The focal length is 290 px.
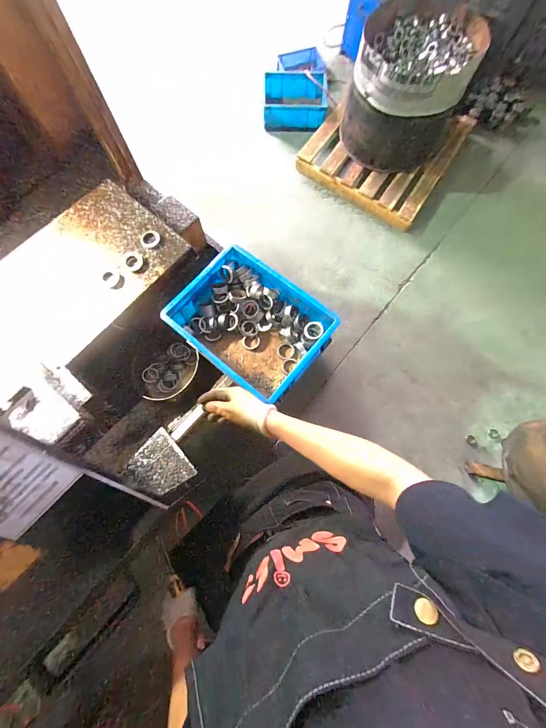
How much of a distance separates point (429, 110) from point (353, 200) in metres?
0.483

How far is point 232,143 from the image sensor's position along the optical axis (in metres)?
1.752

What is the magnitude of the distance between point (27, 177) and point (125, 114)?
3.107 feet

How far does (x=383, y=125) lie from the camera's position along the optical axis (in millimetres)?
1435

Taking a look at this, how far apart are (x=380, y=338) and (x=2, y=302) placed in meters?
1.432

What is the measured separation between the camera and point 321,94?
5.874ft

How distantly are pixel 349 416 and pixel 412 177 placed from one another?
4.493ft

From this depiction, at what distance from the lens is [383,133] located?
1.460 meters

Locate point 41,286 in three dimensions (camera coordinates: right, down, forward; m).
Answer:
(-0.546, -0.184, 0.686)

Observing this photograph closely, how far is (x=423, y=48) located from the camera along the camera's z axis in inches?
55.37

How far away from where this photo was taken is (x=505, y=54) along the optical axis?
5.289ft

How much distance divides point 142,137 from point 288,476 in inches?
73.65

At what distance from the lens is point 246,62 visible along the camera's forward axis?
6.124 ft

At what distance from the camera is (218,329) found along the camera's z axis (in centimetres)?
76.3

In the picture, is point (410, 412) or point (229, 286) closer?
point (229, 286)

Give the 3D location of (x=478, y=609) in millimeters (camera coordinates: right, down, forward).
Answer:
(204, 243, 288)

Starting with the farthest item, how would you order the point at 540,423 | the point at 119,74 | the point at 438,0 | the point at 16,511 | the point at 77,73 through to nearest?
the point at 119,74 → the point at 438,0 → the point at 540,423 → the point at 77,73 → the point at 16,511

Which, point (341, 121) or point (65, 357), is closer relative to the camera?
point (65, 357)

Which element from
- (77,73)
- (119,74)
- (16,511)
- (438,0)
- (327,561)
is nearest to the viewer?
(16,511)

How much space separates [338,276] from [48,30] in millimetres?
1371

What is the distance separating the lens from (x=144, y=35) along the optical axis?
175.3cm

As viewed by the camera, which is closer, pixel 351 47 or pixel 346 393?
pixel 346 393

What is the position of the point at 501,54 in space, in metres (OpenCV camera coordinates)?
(1.273, -1.721, 1.618)
